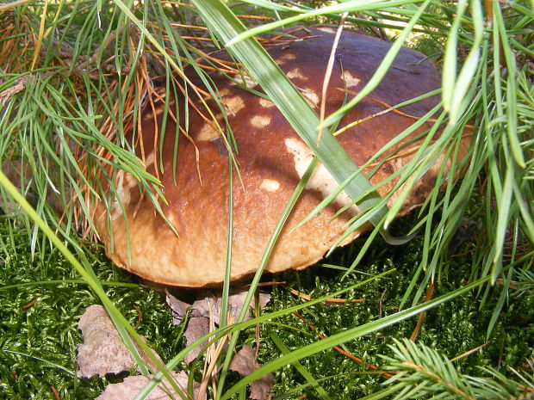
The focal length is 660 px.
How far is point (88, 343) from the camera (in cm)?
28.0
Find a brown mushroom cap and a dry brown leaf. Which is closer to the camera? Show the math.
Brown mushroom cap: pixel (263, 169), depth ~ 25.9 cm
Dry brown leaf: pixel (204, 313), depth ~ 29.5 cm
Comparison: 25.9 < 29.5
Closer: brown mushroom cap
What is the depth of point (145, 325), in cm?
29.1
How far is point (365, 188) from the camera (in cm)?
21.8
